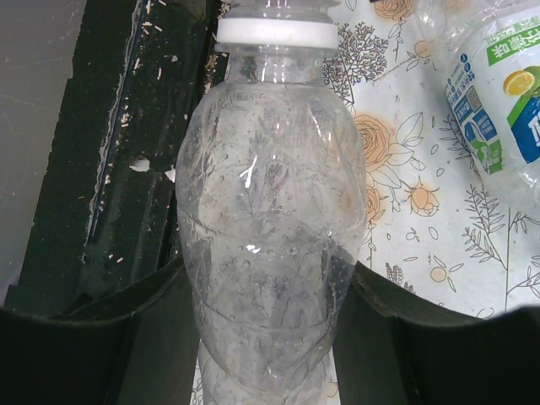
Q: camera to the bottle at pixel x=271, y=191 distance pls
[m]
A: 0.075 metres
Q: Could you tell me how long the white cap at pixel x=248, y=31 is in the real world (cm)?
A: 2.9 centimetres
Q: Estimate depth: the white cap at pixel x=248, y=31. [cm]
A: 7.5 centimetres
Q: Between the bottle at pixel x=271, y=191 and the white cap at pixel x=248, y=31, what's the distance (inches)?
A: 1.4 inches
